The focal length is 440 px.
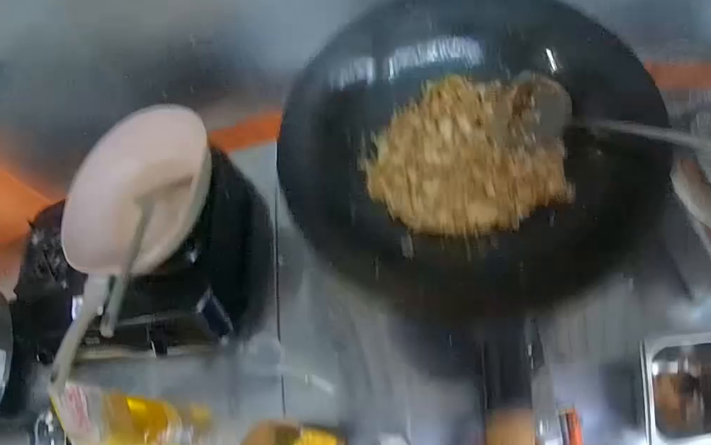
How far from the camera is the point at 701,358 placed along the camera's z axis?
1.638ft

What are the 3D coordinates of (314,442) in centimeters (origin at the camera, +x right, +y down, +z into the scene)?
(-6.7, 32.2, 58.4)

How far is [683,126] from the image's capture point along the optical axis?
524mm

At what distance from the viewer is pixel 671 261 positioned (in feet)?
1.83

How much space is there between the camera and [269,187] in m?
0.79

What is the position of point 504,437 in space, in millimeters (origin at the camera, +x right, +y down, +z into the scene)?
(104, 149, 265)

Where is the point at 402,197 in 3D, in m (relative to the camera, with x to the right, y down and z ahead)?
(0.052, -0.028, 0.483)

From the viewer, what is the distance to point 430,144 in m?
0.50

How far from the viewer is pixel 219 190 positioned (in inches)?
29.87

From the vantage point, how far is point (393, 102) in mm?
517

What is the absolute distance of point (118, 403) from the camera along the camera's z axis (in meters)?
0.54

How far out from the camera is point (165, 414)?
613mm
